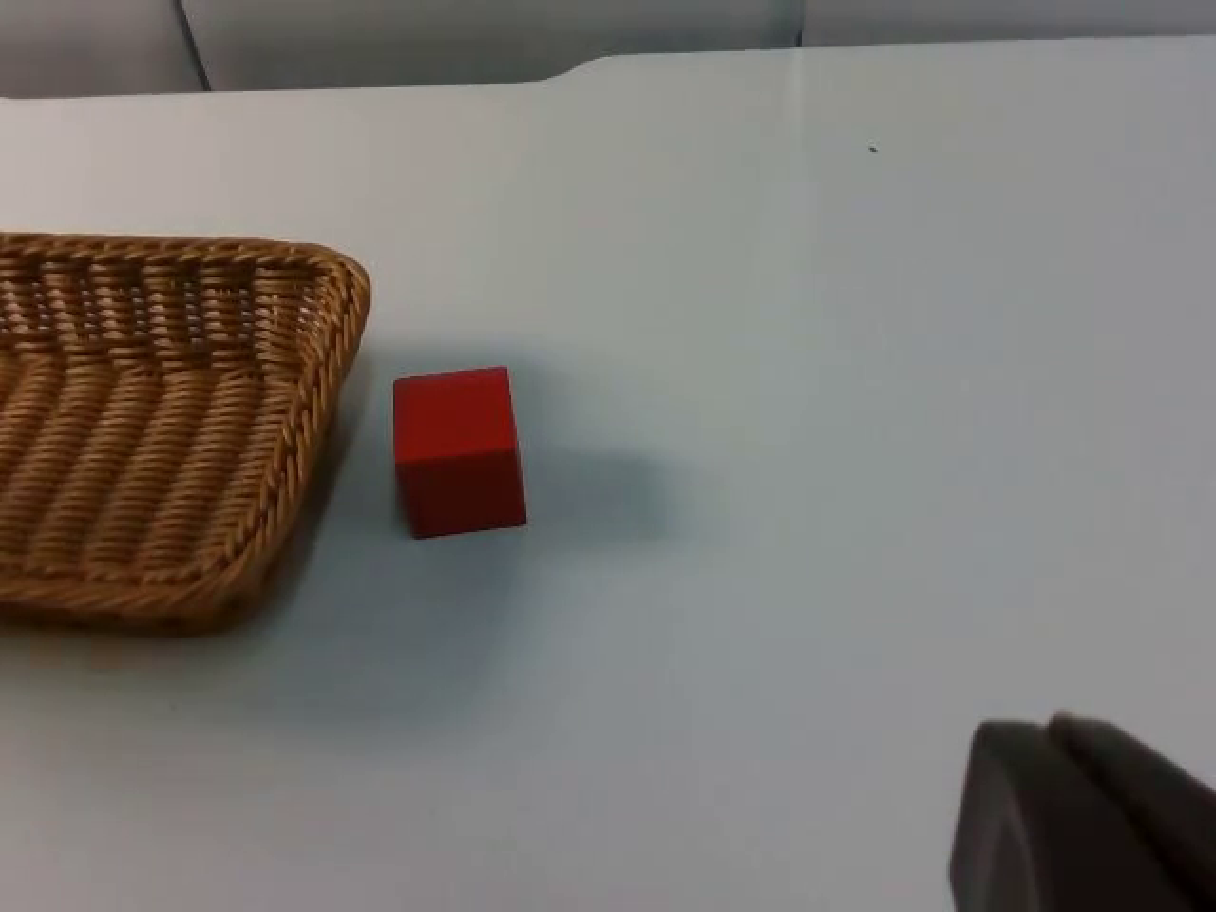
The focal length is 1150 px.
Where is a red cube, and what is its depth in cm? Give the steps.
Location: (453, 418)
Endpoints: (446, 374), (466, 531)
Span in pixels = sqrt((466 - 446)**2 + (531 - 374)**2) = 158 px
Physical span ~ 6.7 cm
Distance from the camera = focal length * physical span / span in pixels = 1150 * 6.7 / 158 = 48.8 cm
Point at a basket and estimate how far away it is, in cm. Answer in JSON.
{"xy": [175, 369], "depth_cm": 55.4}
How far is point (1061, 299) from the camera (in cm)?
58.1
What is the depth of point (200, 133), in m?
0.720
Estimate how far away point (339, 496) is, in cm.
51.5
